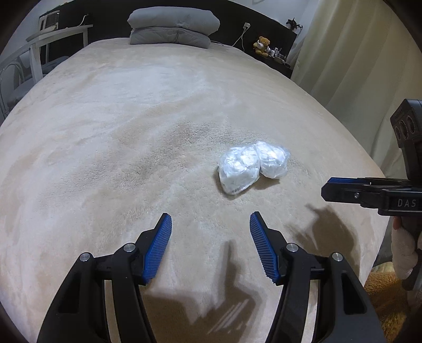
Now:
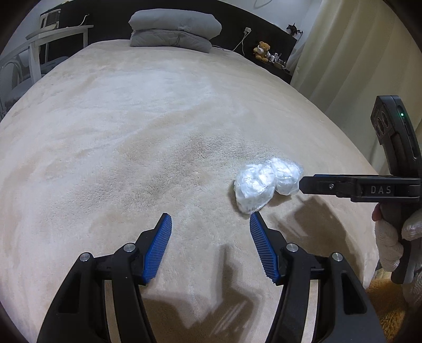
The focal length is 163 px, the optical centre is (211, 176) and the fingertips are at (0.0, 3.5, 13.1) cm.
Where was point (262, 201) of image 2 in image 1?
[246, 182]
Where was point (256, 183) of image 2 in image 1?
[238, 163]
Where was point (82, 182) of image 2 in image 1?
[80, 164]
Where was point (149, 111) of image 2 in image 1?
[144, 103]
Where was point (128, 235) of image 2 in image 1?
[116, 210]
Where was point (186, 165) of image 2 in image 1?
[173, 148]
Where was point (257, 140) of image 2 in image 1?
[245, 127]
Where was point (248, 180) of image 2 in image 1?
[230, 161]
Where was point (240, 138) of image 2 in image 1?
[227, 124]
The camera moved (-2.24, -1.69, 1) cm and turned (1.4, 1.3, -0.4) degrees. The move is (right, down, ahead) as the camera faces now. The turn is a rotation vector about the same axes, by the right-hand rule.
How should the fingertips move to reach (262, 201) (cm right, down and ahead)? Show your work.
Match in image 1: (246, 182)
Lens distortion: too large to triangulate
Depth by eye ≈ 18.1 cm
Right of the camera ≈ 5.9 cm
Down from the camera ≈ 3.0 cm
From the fingertips = (right, down, depth) - fingertips = (5.9, 3.0, 18.1) - (0.0, 3.5, 13.1) = (5.9, -0.5, 5.0) cm
Between the fingers? no
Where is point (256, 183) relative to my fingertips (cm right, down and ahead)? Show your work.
Match in image 1: (238, 163)
Lens distortion: small
With the camera's turn undone = (238, 163) rotated by (-1.4, -1.3, 0.4) degrees = (234, 167)
Parallax in x = 234 - 256 = -22 px
Pixels from centre = 234 - 211 = 23 px
Depth = (focal length × move right - pixels from centre × move ahead) / parallax = (163 × (-2.24) - 23 × 1) / (-22) = (-365.12 - 23) / (-22) = -388.12 / (-22) = 17.6 cm
Right of the camera = (x - centre x) × depth / focal length = (256 - 211) × 17.6 / 163 = 4.9 cm
Down from the camera = (y - centre y) × depth / focal length = (183 - 176) × 17.6 / 163 = 0.8 cm
From the fingertips = (right, down, depth) - fingertips = (4.9, 0.8, 17.6) - (0.0, 3.5, 13.1) = (4.9, -2.7, 4.5) cm
Between the fingers? no
